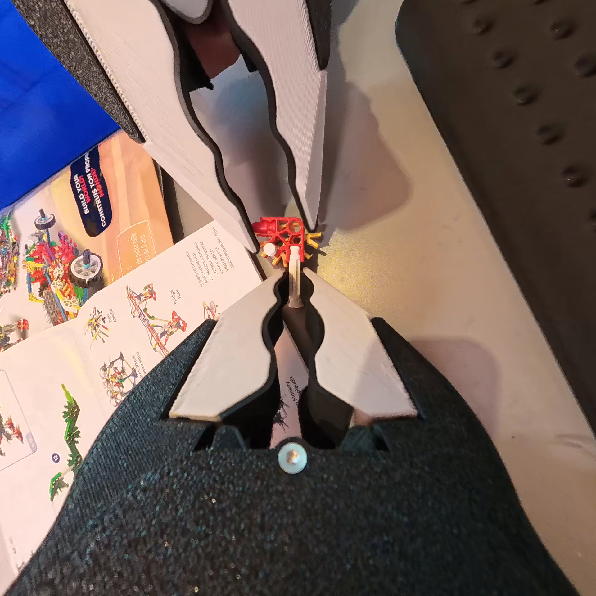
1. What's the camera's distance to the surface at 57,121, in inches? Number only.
7.3
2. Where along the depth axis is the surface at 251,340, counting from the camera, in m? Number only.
0.086
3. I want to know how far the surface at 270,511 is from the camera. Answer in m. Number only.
0.044
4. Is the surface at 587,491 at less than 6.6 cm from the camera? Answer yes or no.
No
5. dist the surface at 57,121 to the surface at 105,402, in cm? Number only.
20.9
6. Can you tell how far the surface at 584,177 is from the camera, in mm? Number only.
105
